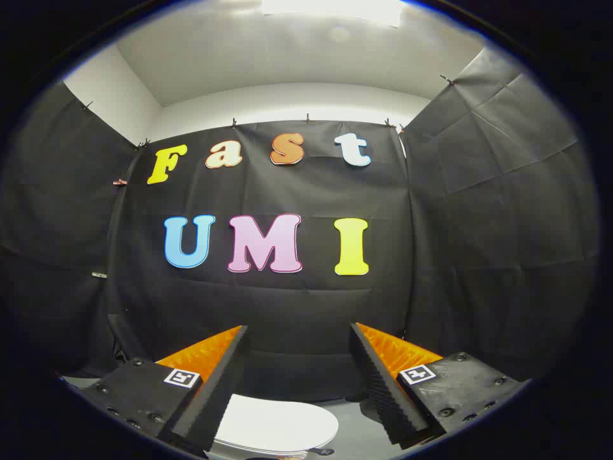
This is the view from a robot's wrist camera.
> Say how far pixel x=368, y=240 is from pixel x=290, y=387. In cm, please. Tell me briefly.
Best guess: 92.8 cm.
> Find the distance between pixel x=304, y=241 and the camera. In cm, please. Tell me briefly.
Its depth is about 95.5 cm.
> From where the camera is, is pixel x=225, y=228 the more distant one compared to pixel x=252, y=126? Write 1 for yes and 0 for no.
0
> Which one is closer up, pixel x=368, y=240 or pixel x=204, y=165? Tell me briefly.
Pixel x=368, y=240, by the look of it.
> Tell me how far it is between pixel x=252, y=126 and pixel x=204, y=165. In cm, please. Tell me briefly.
approx 44.1 cm
